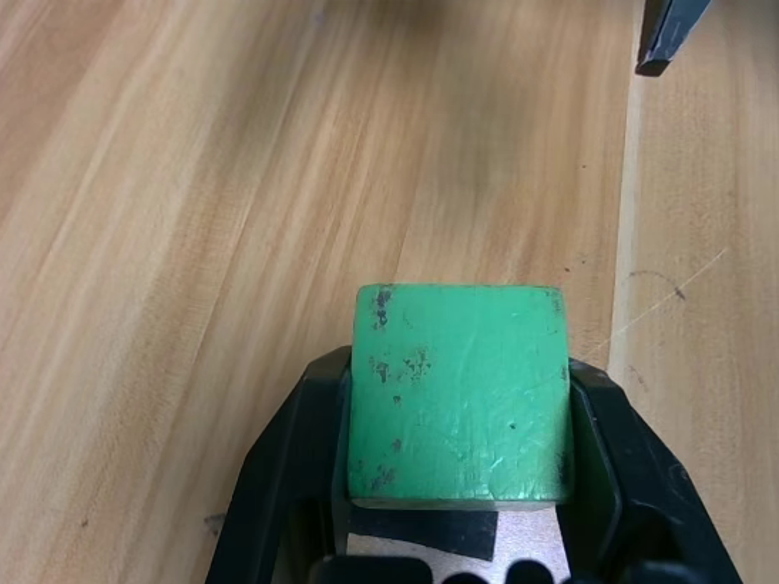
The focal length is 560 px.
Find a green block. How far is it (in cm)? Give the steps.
Location: (460, 366)
Endpoints: (459, 287), (459, 507)
Span in pixels = 507 - 287 = 220 px
Physical span ~ 4.4 cm
Depth = focal length * physical span / span in pixels = 560 * 4.4 / 220 = 11.2 cm
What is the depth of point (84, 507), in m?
0.173
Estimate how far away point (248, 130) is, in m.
0.228
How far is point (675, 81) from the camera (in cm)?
25.7
